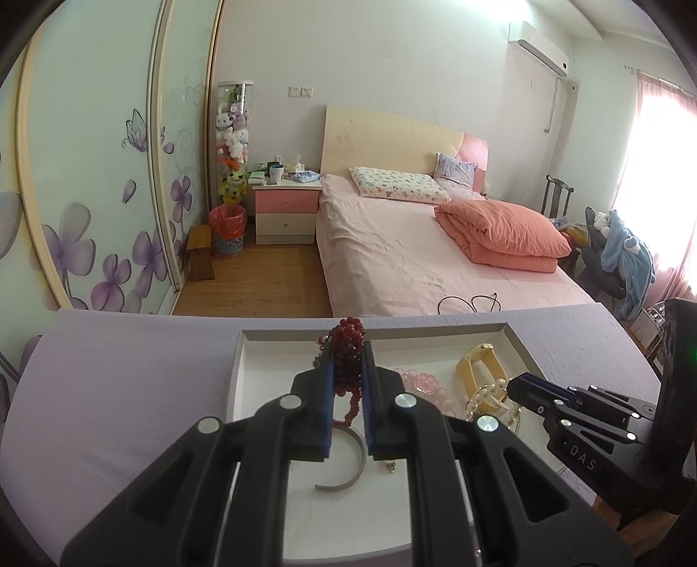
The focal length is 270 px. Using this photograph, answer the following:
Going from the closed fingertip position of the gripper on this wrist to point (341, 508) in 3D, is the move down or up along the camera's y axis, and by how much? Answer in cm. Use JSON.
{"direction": "down", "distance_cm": 13.5}

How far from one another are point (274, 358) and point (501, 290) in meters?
1.06

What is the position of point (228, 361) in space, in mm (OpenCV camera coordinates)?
(-122, 79, 249)

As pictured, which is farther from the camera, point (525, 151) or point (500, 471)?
point (525, 151)

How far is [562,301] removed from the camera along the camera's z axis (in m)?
1.01

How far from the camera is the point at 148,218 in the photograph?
0.98m

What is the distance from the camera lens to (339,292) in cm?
116.5

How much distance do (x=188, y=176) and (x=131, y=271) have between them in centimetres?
83.8

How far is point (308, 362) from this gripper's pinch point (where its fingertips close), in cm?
14.3

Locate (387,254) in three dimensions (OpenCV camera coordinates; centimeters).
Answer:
(16.7, -12.6, 110.3)

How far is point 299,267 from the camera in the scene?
5.594 feet

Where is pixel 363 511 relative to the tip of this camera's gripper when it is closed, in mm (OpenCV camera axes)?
(13, 139, 19)

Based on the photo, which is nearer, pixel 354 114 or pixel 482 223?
pixel 482 223

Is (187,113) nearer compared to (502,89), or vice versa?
(187,113)

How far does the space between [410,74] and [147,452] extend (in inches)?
94.26

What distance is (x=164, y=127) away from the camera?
3.034 feet

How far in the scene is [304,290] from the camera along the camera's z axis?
152.4 centimetres

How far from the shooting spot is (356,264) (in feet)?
3.45

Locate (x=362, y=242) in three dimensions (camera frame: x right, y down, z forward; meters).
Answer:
(0.067, -0.184, 1.161)

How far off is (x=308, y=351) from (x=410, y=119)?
2102mm

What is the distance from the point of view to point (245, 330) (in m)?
0.25

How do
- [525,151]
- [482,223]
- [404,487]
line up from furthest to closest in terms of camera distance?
1. [525,151]
2. [482,223]
3. [404,487]

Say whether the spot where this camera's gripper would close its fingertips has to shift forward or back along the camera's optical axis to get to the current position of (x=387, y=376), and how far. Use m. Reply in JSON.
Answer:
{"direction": "back", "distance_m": 0.043}

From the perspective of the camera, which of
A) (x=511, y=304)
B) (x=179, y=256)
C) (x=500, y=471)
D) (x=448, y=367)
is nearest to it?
(x=500, y=471)

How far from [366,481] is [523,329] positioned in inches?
13.18

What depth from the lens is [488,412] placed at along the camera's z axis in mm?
220

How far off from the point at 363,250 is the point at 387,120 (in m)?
1.30
